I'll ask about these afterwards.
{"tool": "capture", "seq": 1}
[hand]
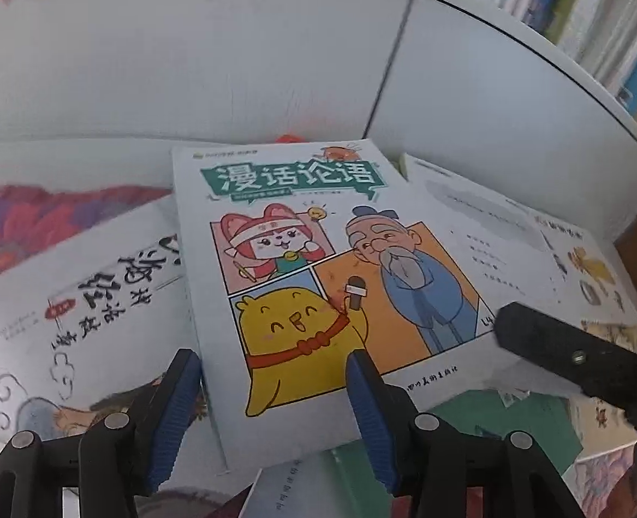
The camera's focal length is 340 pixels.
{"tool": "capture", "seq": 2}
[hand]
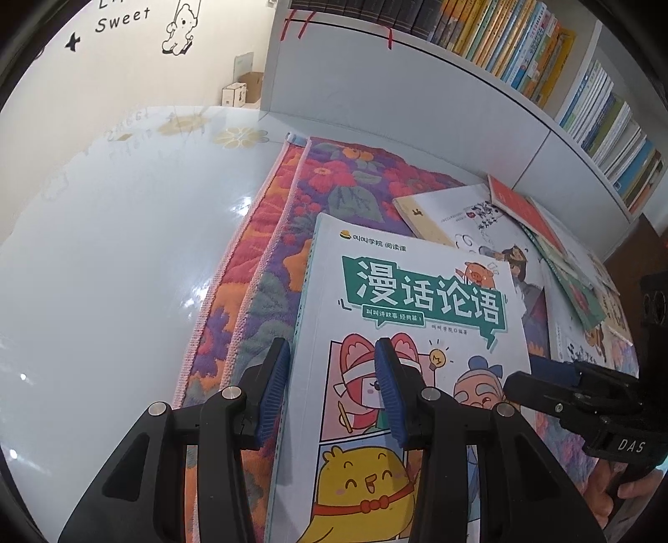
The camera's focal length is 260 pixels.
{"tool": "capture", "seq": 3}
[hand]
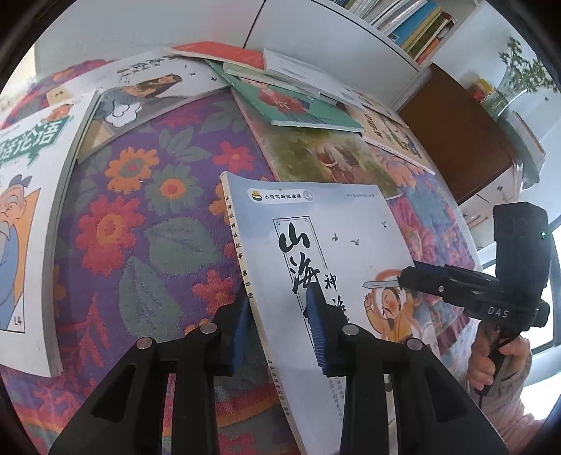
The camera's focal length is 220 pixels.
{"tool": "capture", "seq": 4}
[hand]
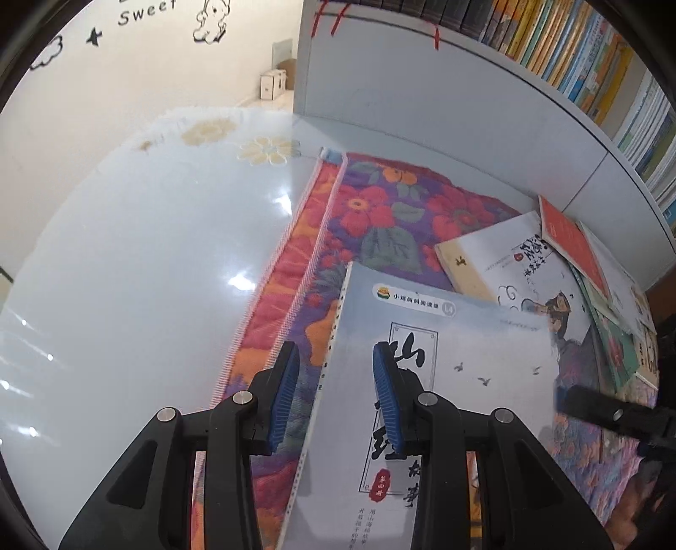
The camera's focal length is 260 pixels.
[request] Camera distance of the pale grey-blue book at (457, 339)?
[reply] 5.7 inches
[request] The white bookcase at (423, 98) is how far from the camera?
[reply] 10.6 inches
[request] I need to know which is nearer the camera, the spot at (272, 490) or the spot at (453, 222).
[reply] The spot at (272, 490)
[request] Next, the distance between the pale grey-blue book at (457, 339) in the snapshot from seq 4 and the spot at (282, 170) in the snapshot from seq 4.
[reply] 9.0 inches
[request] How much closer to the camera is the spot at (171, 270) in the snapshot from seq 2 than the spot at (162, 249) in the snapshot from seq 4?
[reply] 1.2 inches
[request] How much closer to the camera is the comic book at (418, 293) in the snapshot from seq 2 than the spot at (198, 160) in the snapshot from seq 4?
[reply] 3.7 inches
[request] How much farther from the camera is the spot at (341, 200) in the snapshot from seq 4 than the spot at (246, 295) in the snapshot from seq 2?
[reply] 2.7 inches
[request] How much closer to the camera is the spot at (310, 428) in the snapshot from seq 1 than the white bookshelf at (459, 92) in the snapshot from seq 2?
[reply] 6.4 inches
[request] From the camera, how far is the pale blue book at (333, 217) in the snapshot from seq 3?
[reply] 6.6 inches
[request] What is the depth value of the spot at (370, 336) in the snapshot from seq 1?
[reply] 5.9 inches
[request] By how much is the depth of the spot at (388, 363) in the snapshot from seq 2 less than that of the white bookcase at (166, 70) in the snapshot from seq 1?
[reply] 4.9 inches
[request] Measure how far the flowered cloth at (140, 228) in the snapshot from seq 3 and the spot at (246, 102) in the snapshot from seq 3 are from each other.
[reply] 6.7 inches
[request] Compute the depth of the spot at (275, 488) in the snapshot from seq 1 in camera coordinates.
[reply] 4.5 inches
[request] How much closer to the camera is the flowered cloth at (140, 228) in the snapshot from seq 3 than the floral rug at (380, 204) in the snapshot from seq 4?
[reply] 4.5 inches
